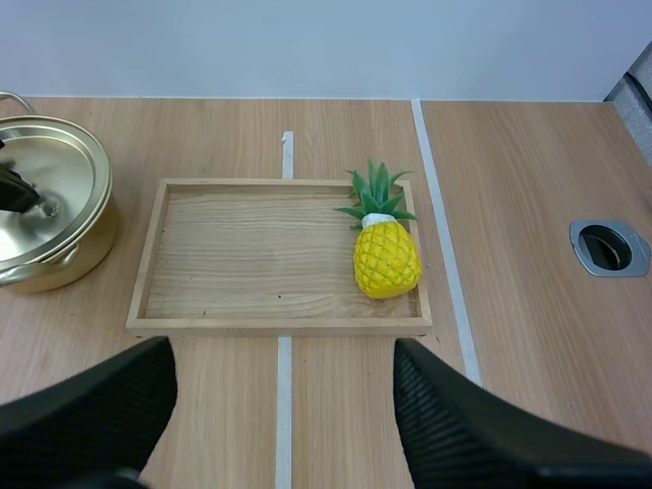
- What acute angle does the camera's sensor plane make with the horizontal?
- 29°.
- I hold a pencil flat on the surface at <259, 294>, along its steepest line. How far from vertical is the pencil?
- 89°.
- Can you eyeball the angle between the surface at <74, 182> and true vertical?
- 82°.
